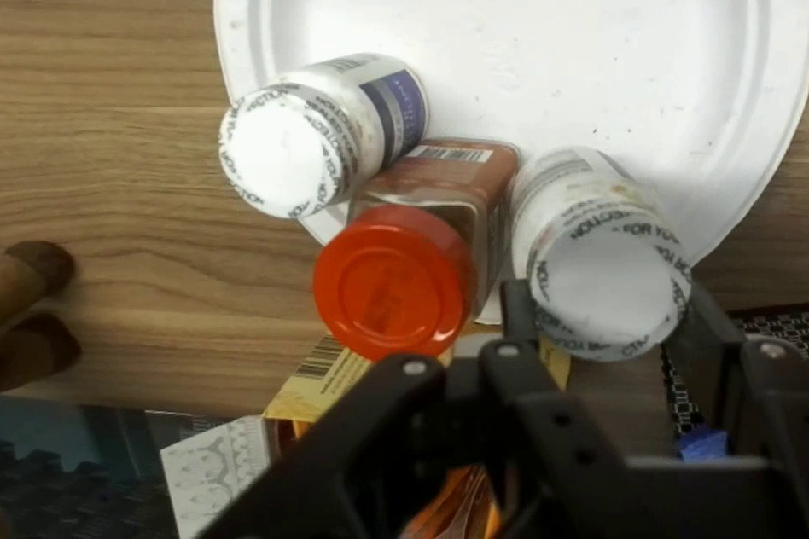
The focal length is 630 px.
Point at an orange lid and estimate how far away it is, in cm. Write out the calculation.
Pixel: (394, 275)
Edges: (314, 288), (474, 275)
Apparent span = √((474 − 314)² + (288 − 275)²) = 161 px
True span ≈ 4.6 cm
Distance from the camera = focal length × true span / apparent span = 630 × 4.6 / 161 = 18.0 cm
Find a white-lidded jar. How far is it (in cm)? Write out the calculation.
Pixel: (326, 126)
Edges: (293, 72), (354, 187)
Apparent span = √((354 − 293)² + (187 − 72)²) = 130 px
True span ≈ 4.0 cm
Distance from the camera = focal length × true span / apparent span = 630 × 4.0 / 130 = 19.4 cm
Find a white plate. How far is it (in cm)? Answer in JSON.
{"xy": [614, 38], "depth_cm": 23.5}
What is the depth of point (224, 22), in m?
0.241
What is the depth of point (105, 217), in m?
0.311
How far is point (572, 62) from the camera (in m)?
0.241
